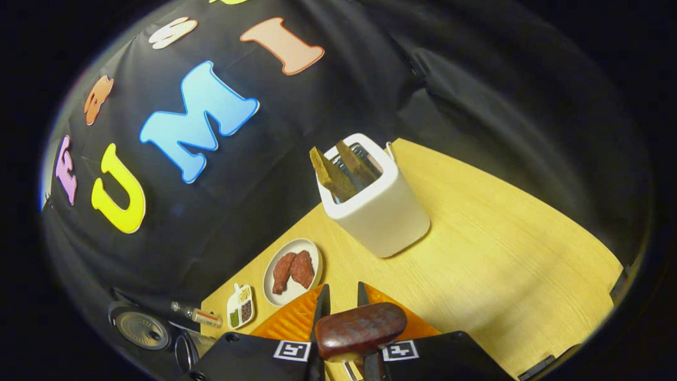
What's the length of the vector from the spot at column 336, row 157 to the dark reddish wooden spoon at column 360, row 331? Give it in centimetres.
30.2 centimeters

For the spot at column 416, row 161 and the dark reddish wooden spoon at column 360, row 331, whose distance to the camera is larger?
the spot at column 416, row 161

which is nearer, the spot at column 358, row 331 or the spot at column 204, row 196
the spot at column 358, row 331

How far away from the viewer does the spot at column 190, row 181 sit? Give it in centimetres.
51.6 centimeters

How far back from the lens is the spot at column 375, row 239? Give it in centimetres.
29.1 centimeters

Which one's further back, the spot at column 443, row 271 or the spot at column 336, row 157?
the spot at column 336, row 157

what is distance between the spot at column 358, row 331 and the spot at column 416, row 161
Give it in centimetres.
47.7 centimeters

